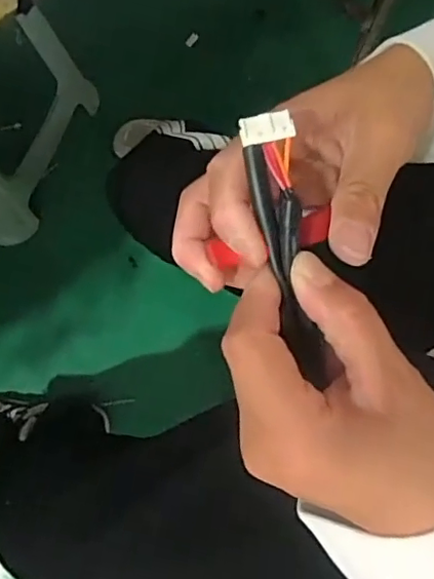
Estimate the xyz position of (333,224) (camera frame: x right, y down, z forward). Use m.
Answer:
(0.047, -0.027, 0.234)

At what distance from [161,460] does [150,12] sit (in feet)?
2.852

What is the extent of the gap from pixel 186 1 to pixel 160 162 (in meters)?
0.513

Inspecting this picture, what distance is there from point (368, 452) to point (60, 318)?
0.869m

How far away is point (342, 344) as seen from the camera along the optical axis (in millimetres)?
215

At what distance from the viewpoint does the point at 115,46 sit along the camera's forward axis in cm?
109.8

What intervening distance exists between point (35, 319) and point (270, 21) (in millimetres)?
726

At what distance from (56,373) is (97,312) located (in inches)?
4.73

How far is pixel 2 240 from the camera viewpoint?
40.18 inches

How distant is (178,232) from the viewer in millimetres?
262

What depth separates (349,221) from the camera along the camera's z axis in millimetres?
234

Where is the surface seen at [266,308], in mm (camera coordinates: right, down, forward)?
(17, 6, 211)

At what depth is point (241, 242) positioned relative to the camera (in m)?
0.218

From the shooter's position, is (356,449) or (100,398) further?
(100,398)

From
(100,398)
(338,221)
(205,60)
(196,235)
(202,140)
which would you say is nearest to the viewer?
(338,221)

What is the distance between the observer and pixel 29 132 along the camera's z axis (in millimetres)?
1092

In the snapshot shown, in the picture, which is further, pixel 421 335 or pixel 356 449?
pixel 421 335

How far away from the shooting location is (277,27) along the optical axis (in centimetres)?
110.9

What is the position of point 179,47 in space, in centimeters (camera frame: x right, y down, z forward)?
(-7.7, -49.0, 112.1)

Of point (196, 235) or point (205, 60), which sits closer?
point (196, 235)

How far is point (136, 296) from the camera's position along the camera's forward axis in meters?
1.034

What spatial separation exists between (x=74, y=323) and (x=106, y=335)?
5.9 centimetres

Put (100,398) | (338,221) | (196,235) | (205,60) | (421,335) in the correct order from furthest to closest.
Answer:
(205,60)
(100,398)
(421,335)
(196,235)
(338,221)
